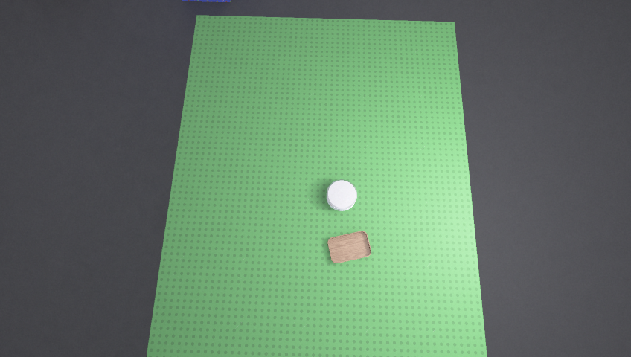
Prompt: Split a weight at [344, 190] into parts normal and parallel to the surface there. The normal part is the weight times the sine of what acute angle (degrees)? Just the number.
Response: 90

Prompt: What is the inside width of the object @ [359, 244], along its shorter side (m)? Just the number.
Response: 0.07

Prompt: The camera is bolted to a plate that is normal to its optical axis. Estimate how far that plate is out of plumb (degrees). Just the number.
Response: 74

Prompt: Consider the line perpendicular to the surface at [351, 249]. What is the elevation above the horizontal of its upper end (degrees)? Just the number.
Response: 90

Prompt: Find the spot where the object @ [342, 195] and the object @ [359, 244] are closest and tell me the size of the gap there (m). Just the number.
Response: 0.06

